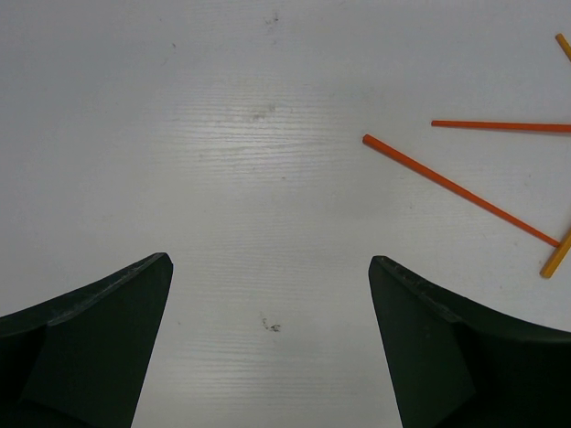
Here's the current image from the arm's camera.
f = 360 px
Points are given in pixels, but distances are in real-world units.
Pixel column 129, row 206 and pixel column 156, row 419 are 188 millimeters apart.
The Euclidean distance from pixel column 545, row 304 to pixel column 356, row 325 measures 160 millimeters.
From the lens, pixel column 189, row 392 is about 303 millimeters away.
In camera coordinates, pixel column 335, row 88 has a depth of 316 millimeters.
